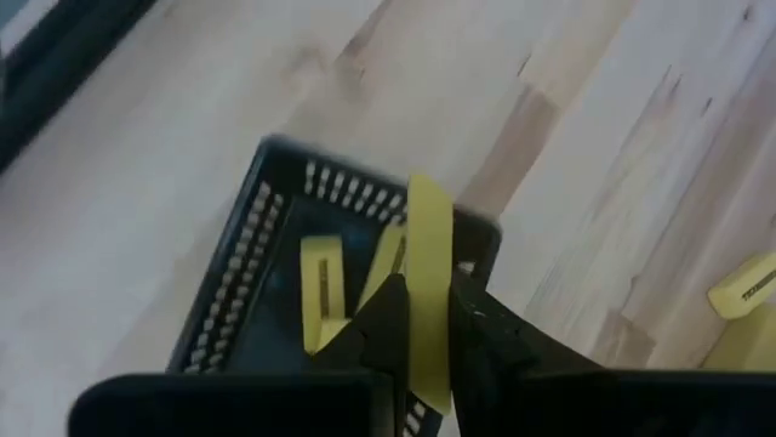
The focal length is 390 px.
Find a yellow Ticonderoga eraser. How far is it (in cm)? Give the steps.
Pixel: (321, 248)
Opposite edges: (303, 295), (344, 294)
Apparent size = sqrt((344 - 303)^2 + (295 - 294)^2) = 41 px
True size: about 2.1 cm
Distance = focal length * true size / apparent size = 390 * 2.1 / 41 = 20.0 cm
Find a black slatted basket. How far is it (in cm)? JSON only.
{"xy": [308, 194], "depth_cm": 20.7}
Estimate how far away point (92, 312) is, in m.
0.196
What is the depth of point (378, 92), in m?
0.230
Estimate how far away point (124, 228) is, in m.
0.202
